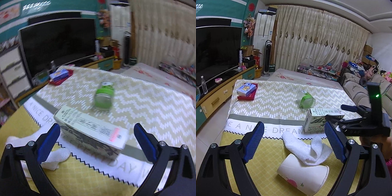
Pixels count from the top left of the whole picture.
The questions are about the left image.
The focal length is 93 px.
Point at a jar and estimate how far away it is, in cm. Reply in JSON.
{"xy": [103, 96], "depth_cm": 21.7}
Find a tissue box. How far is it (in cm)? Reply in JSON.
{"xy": [59, 74], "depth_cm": 36.0}
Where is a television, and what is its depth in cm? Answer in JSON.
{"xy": [58, 45], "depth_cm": 124.8}
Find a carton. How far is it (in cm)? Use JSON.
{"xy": [91, 131], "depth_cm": 11.8}
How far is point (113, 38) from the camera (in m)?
1.968
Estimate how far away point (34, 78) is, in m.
1.140
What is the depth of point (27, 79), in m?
0.957
